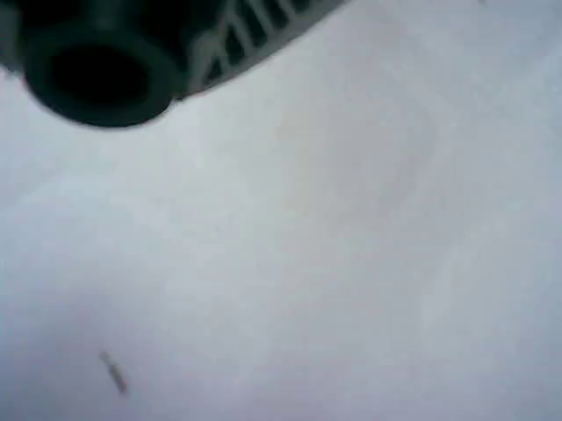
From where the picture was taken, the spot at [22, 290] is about 23 centimeters away.
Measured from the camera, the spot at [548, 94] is 17 centimeters away.
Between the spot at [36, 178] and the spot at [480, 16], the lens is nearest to the spot at [480, 16].
